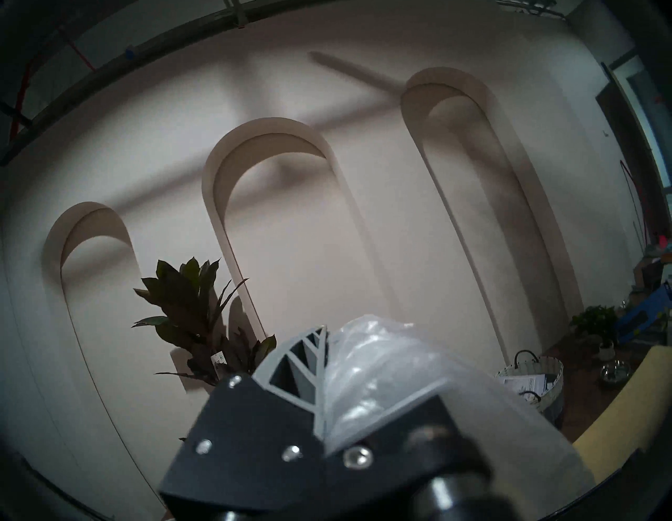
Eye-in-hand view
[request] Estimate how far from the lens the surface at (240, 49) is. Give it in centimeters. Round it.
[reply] 148
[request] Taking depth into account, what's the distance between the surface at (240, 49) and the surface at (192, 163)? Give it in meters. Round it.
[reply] 0.86
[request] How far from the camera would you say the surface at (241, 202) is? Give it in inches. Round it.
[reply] 63
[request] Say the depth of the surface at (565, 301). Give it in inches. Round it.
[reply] 66
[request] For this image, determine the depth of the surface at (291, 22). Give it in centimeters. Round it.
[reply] 152
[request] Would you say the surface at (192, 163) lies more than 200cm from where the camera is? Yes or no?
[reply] No.
